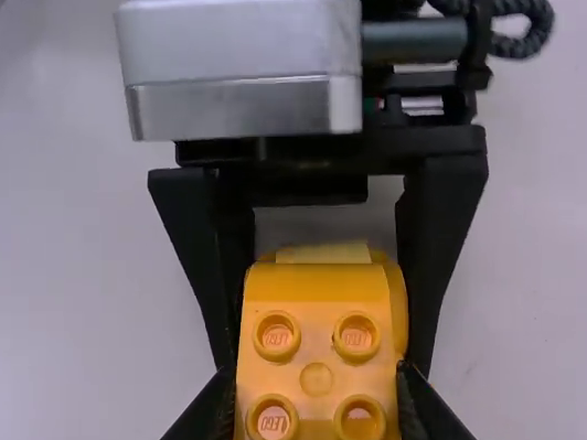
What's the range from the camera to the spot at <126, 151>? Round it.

approximately 0.23 meters

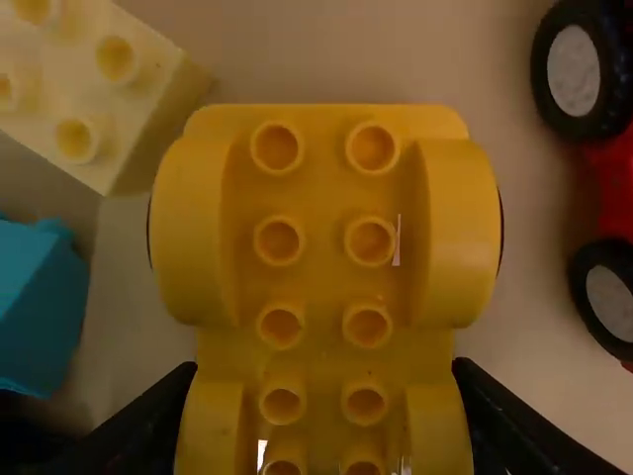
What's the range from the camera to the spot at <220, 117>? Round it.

approximately 0.07 meters

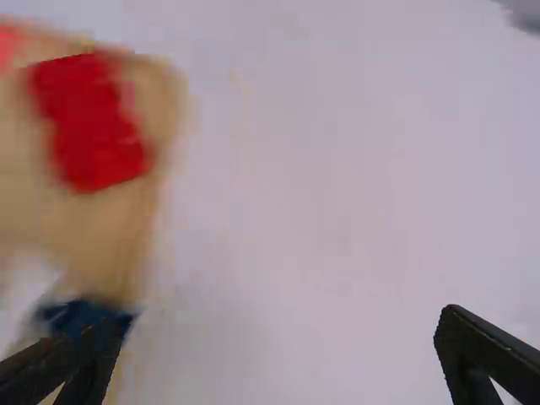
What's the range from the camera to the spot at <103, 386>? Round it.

approximately 0.09 meters

